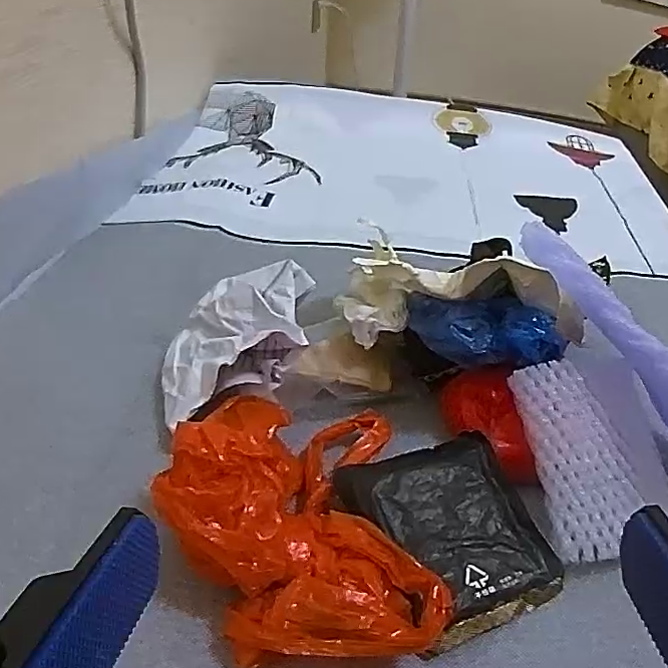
Give the pixel coordinates of a grey-covered table. If it isn't there, say "missing".
<12, 451>
Give the depth of the black packet near <458, 527> relative to the camera. I need it in mm. Leave out the unit. If it isn't there, say "missing".
239
Check whether the camera can see a blue bag.
yes
Point to an orange plastic bag. If it isn't there, say "missing".
<283, 542>
